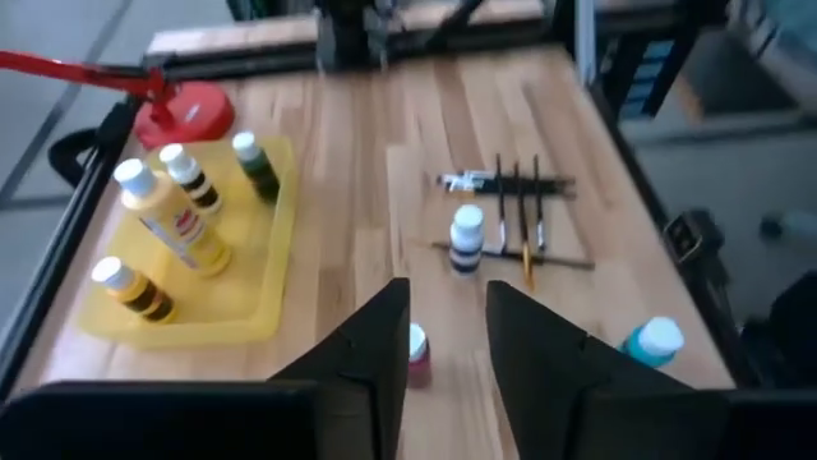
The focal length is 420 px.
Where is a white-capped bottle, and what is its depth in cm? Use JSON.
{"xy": [466, 225], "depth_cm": 39.3}
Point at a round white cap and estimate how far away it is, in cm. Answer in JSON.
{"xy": [134, 176], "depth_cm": 36.7}
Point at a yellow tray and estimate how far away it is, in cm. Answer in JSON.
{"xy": [227, 302], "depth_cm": 47.3}
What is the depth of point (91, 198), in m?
0.566
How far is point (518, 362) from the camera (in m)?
0.081
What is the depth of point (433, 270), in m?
0.481
